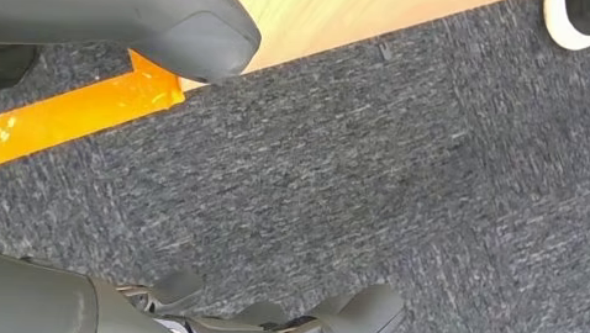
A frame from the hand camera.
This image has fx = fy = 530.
Operator: the depth at point 535,88?
Robot: 83.5 centimetres
Operator: Estimate the distance between the camera and point 94,68.
Robot: 70.6 centimetres
Operator: what is distance of point 173,121 to the camera
Robot: 73.0 centimetres
Operator: Which of point 361,188 or point 331,19 is the shorter distance from the camera?
Robot: point 331,19
Operator: Guess how far point 562,148 is from the lens.
Robot: 84.3 centimetres
Operator: Depth of point 569,1 from the viewer?
Robot: 81.3 centimetres
Operator: Any idea how far point 94,68 is from point 331,19?
Robot: 33.9 centimetres
